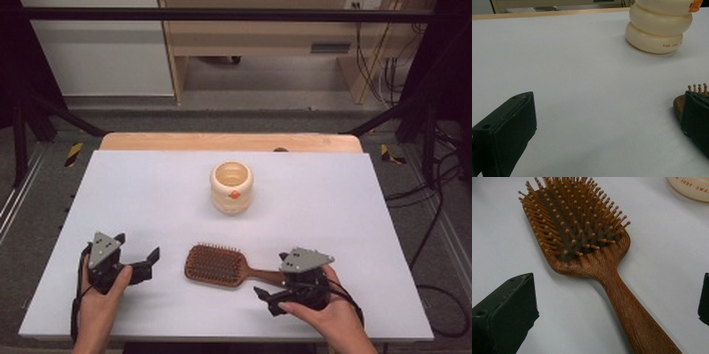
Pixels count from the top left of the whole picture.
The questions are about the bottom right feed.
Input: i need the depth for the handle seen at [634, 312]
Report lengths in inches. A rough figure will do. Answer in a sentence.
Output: The handle seen at [634, 312] has a depth from the camera of 5in.
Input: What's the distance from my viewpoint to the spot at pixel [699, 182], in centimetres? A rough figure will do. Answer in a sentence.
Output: Seen from the camera, the spot at pixel [699, 182] lies at a depth of 21cm.
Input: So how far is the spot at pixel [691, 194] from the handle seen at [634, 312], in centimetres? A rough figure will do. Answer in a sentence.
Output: The direct distance between the spot at pixel [691, 194] and the handle seen at [634, 312] works out to 17cm.
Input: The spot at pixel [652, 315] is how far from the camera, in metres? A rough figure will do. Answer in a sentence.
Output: The spot at pixel [652, 315] has a depth from the camera of 0.15m.
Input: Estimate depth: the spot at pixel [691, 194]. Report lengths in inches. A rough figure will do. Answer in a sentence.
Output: The spot at pixel [691, 194] appears at a camera distance of 9in.
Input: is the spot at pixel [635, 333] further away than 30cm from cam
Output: No
